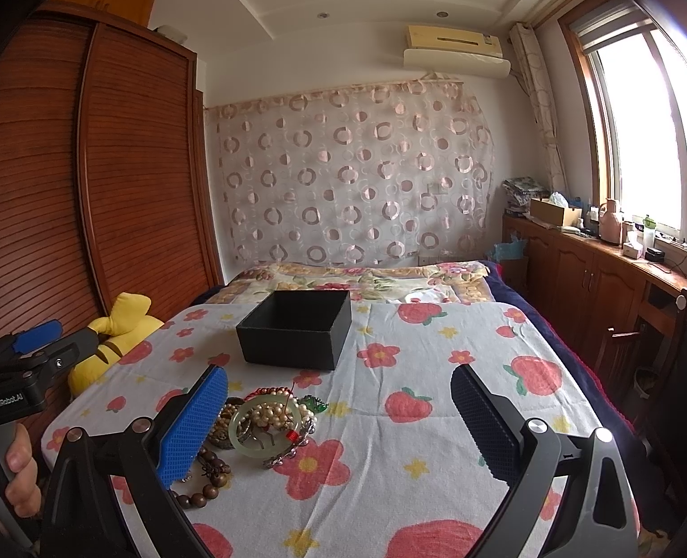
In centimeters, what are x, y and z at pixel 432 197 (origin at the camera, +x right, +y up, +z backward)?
(69.2, 64.0, -201.4)

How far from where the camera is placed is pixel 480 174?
74.15 inches

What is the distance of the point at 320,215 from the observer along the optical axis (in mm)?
2164

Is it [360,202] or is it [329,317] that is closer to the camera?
[329,317]

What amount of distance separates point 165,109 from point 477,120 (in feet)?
6.969

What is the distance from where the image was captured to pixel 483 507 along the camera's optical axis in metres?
0.132

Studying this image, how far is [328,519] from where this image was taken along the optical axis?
5.68 inches

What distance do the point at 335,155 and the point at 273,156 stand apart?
498 mm

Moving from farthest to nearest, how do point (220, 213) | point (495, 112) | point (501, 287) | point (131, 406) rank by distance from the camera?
1. point (220, 213)
2. point (495, 112)
3. point (501, 287)
4. point (131, 406)

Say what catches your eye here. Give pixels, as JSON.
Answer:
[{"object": "pale green jade bangle", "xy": [269, 425]}, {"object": "dark wooden bead bracelet", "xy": [206, 477]}]

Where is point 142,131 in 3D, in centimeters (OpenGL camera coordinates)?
(-82.6, 62.7, -79.2)

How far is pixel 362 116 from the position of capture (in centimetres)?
186.7

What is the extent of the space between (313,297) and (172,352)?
0.255m

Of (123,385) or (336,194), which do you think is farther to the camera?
(336,194)

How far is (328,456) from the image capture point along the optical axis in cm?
20.5

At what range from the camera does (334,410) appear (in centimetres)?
26.0

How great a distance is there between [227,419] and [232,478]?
0.234 ft

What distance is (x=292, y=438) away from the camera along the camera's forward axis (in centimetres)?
20.1
